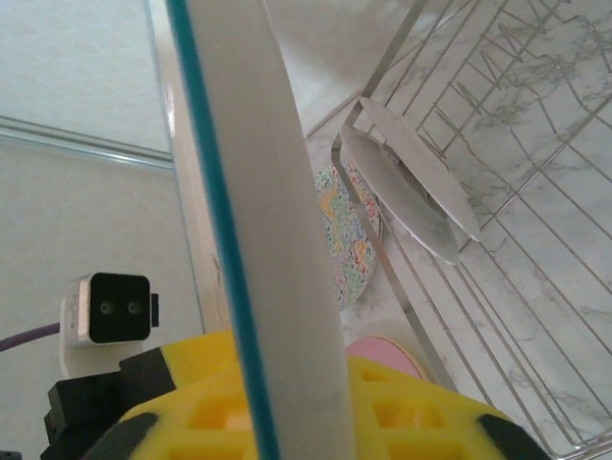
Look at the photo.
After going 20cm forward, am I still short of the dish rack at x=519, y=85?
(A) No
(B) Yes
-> (B)
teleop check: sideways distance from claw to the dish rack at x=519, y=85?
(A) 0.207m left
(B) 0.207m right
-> (B)
